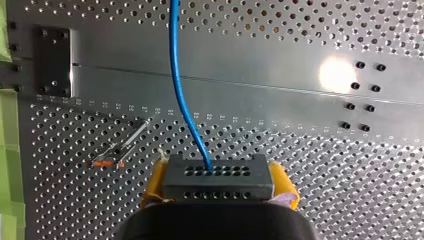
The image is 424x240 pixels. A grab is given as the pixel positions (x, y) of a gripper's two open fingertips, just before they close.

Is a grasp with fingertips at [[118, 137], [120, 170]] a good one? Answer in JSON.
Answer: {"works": true}

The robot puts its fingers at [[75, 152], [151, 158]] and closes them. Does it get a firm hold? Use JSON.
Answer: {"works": true}

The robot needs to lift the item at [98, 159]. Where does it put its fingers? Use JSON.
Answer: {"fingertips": [[90, 156], [136, 156]]}

